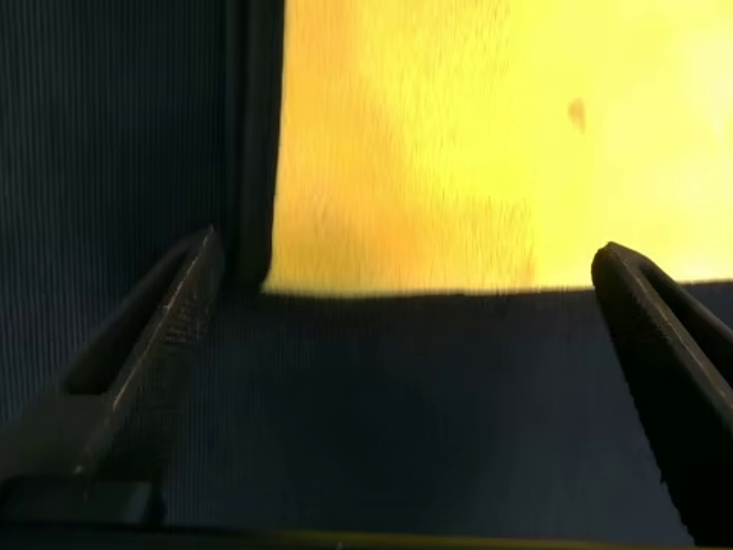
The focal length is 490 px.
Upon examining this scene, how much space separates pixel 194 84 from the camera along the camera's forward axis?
0.125m

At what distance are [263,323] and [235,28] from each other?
8.0 centimetres

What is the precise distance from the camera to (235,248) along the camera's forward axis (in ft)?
0.444

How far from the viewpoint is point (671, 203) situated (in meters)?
0.191

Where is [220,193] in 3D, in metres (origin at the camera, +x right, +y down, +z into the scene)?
(-0.040, -0.022, 0.133)

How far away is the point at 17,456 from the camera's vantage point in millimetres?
64

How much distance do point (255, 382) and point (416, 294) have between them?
5.8 centimetres

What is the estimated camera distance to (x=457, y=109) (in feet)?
0.492

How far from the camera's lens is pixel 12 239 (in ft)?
0.376

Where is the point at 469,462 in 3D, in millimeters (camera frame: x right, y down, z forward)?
(38, 70, 185)

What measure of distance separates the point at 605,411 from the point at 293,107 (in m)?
0.178

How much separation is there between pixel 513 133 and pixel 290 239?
0.262 feet

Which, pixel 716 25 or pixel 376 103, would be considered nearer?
pixel 376 103

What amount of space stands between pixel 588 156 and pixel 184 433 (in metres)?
0.158

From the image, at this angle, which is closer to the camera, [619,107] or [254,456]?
[254,456]

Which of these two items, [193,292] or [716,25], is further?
[716,25]

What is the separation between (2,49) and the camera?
0.108 m

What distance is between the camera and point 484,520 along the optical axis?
19.4cm

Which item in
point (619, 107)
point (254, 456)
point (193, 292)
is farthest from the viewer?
point (619, 107)

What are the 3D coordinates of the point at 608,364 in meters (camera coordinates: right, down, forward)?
(0.101, 0.037, 0.208)

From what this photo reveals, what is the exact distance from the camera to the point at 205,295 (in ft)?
0.363

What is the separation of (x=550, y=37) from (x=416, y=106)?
0.053 m

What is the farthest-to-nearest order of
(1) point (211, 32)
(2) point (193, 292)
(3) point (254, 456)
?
(3) point (254, 456) > (1) point (211, 32) > (2) point (193, 292)
